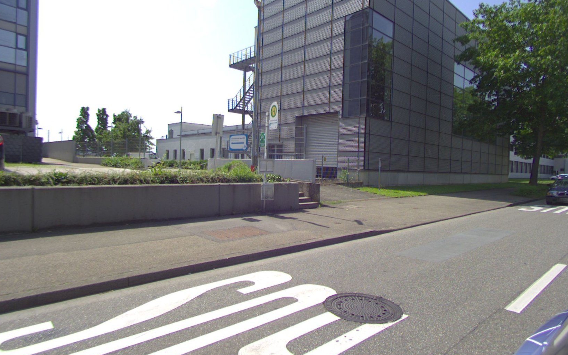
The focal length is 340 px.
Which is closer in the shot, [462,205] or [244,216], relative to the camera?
[244,216]

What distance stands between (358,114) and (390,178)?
509 centimetres

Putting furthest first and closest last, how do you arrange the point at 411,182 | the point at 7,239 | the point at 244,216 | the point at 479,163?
the point at 479,163
the point at 411,182
the point at 244,216
the point at 7,239

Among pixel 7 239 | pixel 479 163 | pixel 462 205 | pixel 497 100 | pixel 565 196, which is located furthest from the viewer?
pixel 479 163

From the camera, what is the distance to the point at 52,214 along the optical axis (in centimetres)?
640

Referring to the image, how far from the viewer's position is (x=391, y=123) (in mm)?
24006

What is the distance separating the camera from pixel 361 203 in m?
13.7

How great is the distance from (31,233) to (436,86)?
29.8 m

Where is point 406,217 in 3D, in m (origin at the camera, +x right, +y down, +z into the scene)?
(3.78, 1.17, 10.90)

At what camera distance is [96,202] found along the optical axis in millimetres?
6971

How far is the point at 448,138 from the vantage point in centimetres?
3122

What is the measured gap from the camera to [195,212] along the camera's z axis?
863 cm

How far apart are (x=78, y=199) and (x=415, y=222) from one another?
8.70m

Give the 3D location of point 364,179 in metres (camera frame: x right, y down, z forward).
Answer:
(5.07, 0.10, 22.09)

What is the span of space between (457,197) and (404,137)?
332 inches

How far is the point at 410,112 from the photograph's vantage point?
25818mm

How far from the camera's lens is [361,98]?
72.8 ft

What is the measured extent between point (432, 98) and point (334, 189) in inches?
654

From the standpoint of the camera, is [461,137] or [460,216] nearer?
[460,216]

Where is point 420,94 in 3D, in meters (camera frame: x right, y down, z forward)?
(10.46, -6.15, 26.97)

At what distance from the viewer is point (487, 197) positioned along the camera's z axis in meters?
18.3

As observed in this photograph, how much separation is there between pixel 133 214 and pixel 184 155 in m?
40.8

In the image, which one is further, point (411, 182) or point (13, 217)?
point (411, 182)
